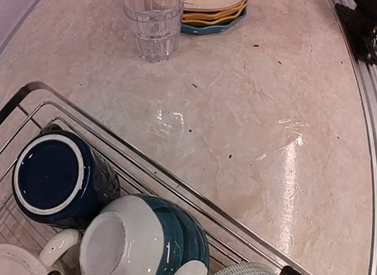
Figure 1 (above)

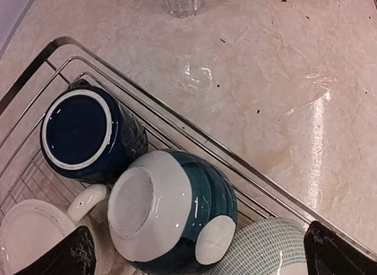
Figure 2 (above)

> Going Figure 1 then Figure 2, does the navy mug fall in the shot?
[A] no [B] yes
[A] no
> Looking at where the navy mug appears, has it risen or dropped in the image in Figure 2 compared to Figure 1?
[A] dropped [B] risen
[B] risen
